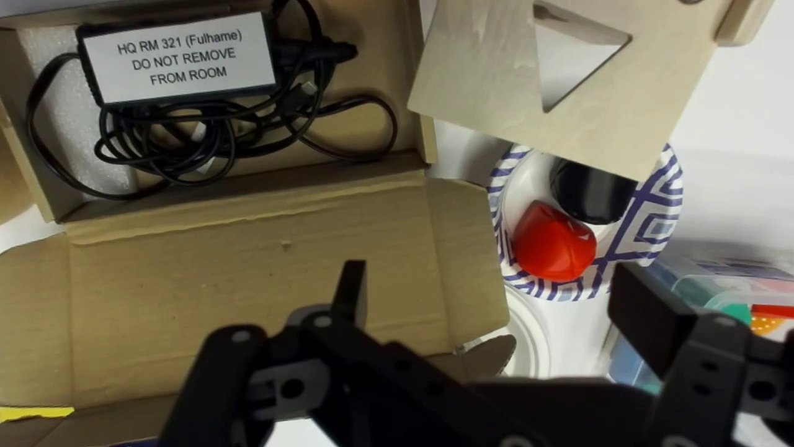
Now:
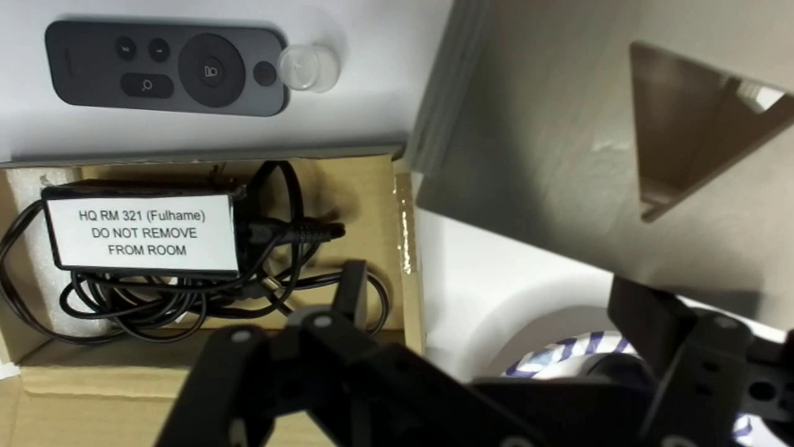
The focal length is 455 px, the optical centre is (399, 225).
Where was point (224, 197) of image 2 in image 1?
[258, 14]
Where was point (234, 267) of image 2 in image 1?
[273, 81]
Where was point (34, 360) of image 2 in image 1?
[77, 216]
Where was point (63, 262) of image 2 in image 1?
[105, 100]
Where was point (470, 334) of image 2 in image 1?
[465, 146]
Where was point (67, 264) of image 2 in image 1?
[109, 101]
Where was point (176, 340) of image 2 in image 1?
[212, 182]
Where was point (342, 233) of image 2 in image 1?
[355, 53]
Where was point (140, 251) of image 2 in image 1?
[182, 77]
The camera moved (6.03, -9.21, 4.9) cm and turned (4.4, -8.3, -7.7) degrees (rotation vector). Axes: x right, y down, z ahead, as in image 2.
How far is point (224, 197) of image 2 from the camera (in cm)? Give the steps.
Same point in image 1: (258, 14)
Lens distortion: small
Corrected for the turn = (258, 14) rotated by (-4.4, 8.3, 7.7) degrees = (356, 49)
Parallax in y = 49 − 197 = -148 px
Pixels from centre = 49 − 225 = -176 px
Depth = (focal length × move down − pixels from centre × move ahead) ÷ parallax = (455 × (-9.21) − (-176) × 4.9) ÷ (-148) = (-4190.55 − (-862.4)) ÷ (-148) = -3328.15 ÷ (-148) = 22.5 cm
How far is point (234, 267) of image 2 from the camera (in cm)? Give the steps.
Same point in image 1: (273, 81)
Lens distortion: small
Corrected for the turn = (273, 81) rotated by (-4.4, 8.3, 7.7) degrees = (360, 111)
Parallax in y = 111 − 267 = -156 px
Pixels from centre = 111 − 225 = -114 px
Depth = (focal length × move down − pixels from centre × move ahead) ÷ parallax = (455 × (-9.21) − (-114) × 4.9) ÷ (-156) = (-4190.55 − (-558.6)) ÷ (-156) = -3631.95 ÷ (-156) = 23.3 cm
